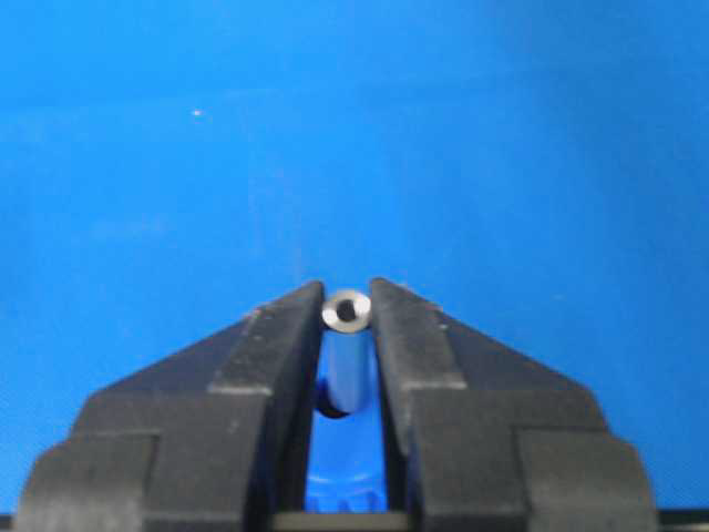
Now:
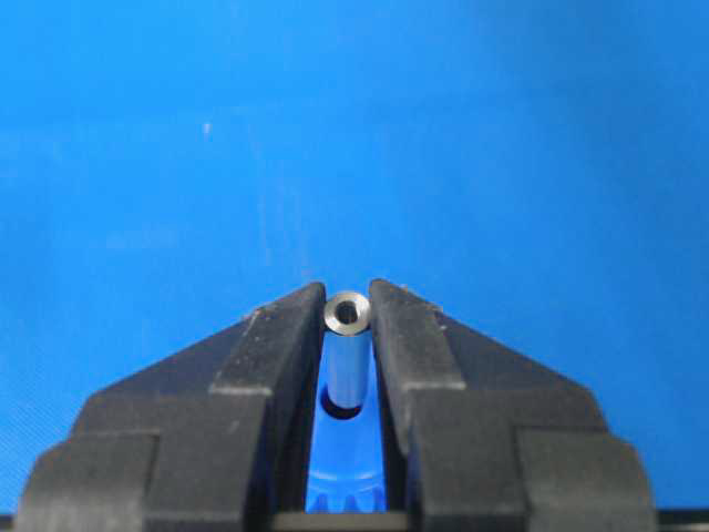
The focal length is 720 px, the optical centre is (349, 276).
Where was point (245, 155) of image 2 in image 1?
[237, 145]
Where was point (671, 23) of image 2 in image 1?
[678, 11]
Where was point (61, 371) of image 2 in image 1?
[42, 370]
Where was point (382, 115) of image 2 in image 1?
[379, 105]
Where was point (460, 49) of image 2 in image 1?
[460, 37]
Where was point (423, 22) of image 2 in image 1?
[422, 9]
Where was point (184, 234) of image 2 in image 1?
[172, 227]
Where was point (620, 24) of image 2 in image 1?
[626, 12]
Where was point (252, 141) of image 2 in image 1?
[244, 131]
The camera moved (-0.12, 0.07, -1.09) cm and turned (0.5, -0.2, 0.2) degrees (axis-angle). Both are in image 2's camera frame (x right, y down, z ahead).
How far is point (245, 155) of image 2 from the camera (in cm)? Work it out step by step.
Same point in image 1: (237, 145)
Lens distortion: small
Corrected for the turn = (237, 145) rotated by (-0.5, 0.2, -0.2) degrees = (239, 152)
Disparity in x = 239 - 245 = -6 px, too small to triangulate
Depth by eye: about 31.8 cm
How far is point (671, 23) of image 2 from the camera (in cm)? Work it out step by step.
Same point in image 1: (678, 11)
Lens distortion: small
Corrected for the turn = (678, 11) rotated by (-0.5, 0.2, -0.2) degrees = (679, 17)
Disparity in x = 679 - 671 = 8 px, too small to triangulate
Depth by eye: about 37.7 cm
